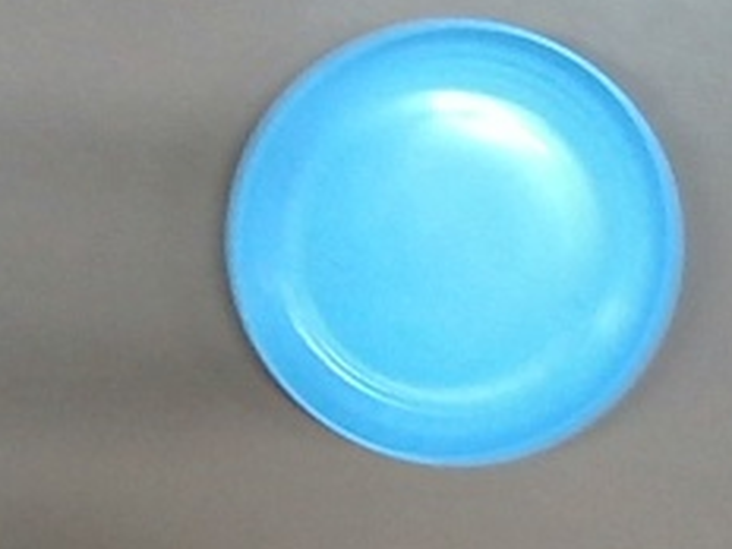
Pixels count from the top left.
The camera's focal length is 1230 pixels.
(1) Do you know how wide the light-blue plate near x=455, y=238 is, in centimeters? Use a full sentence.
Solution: The breadth of the light-blue plate near x=455, y=238 is about 20.0cm.
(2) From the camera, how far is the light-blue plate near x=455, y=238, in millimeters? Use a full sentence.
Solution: The light-blue plate near x=455, y=238 has a depth from the camera of 547mm.
